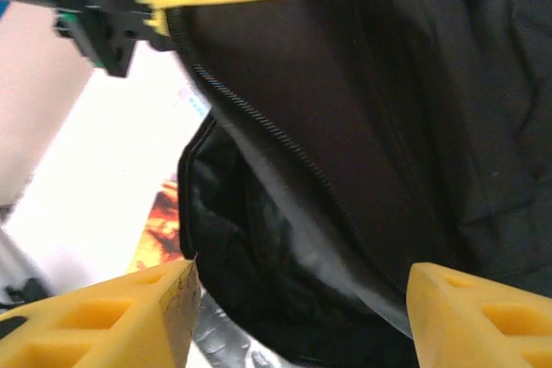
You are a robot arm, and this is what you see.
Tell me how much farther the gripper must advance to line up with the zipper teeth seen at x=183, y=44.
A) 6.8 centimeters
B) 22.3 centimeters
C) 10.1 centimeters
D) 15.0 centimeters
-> A) 6.8 centimeters
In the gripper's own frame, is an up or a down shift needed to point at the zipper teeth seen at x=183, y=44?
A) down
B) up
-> B) up
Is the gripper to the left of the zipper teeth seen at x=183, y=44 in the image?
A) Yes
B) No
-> B) No
